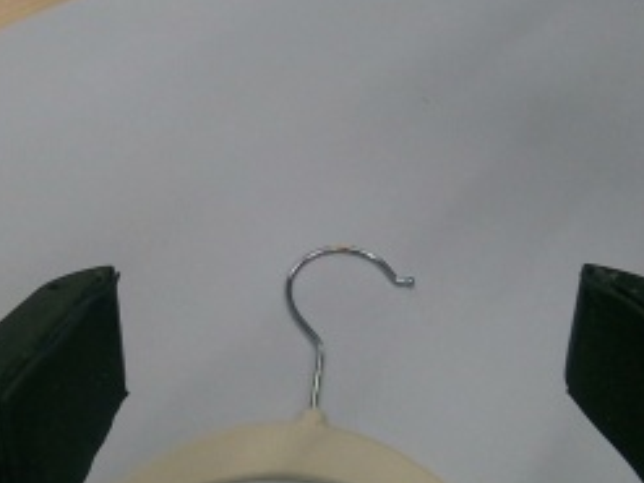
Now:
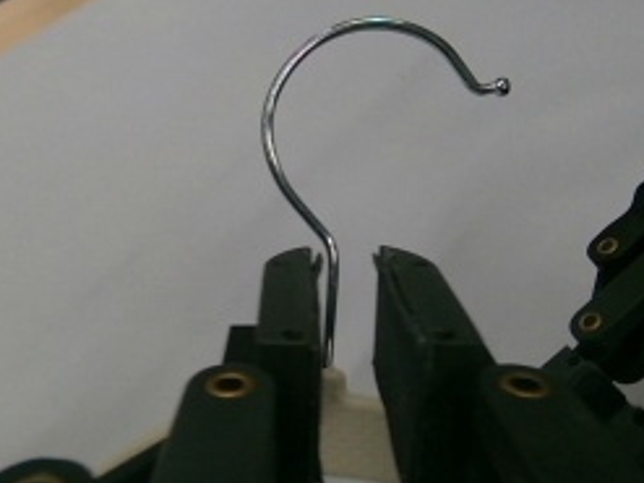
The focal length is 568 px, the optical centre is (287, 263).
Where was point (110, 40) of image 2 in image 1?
[126, 25]
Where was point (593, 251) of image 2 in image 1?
moved
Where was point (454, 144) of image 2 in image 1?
[473, 172]
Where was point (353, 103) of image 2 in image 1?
[373, 118]
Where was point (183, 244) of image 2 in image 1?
[193, 244]
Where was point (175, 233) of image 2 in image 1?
[185, 233]
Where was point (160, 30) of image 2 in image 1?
[178, 21]
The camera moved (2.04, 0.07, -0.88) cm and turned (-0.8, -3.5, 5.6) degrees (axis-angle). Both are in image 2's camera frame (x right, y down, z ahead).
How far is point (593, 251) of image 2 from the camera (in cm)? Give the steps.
Match in image 1: it moved, so can't triangulate
Depth ≈ 14.5 cm
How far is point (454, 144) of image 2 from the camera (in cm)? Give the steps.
Match in image 1: (473, 172)
Lens distortion: small
Without the rotation = (473, 172) rotated by (0.8, 3.5, -5.6) degrees = (502, 142)
Disparity in x = 502 - 454 = 48 px
Pixels from centre = 502 - 287 = 215 px
Depth = (focal length · move right - pixels from centre · move ahead) / disparity = (568 · 2.04 - 215 · (-0.88)) / 48 = (1158.72 - (-189.2)) / 48 = 1347.92 / 48 = 28.1 cm
